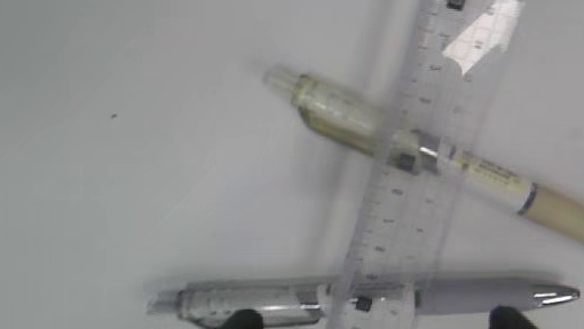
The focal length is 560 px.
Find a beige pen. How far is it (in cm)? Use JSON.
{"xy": [331, 109], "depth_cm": 18.5}
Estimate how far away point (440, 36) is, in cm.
18.1
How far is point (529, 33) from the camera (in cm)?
17.9
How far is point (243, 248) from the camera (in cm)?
20.0
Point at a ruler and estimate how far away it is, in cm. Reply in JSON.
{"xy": [450, 76], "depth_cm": 18.3}
